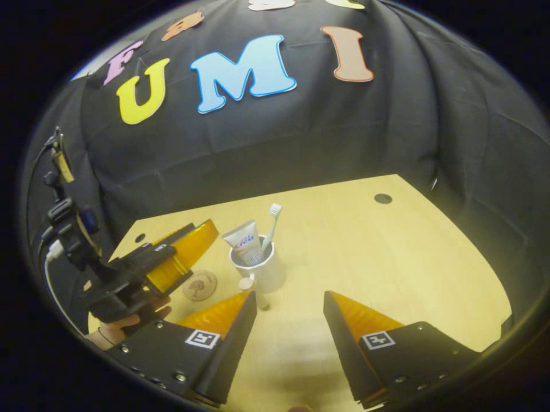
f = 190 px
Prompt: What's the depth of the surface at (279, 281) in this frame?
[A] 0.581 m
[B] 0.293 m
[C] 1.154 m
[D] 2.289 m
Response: B

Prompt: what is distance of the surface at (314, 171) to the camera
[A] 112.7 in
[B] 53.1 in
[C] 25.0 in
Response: C

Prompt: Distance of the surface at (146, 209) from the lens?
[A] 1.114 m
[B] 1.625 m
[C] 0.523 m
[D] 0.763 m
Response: D

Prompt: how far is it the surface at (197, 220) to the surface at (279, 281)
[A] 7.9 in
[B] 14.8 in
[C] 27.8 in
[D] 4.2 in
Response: B

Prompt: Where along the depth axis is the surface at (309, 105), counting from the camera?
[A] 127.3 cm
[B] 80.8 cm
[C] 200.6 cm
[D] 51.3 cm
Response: D

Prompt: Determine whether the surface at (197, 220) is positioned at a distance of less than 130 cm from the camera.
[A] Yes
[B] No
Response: A

